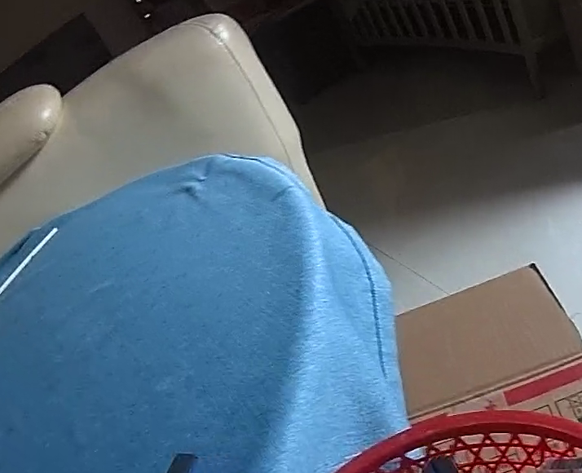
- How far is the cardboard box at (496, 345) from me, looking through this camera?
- 44.4 cm
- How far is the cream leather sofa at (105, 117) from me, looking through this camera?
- 86.1 cm
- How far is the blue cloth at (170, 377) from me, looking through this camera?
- 34.4 cm
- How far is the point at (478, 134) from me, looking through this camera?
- 166.6 cm
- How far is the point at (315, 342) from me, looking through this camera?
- 30.8 cm
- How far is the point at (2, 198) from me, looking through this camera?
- 82.5 cm
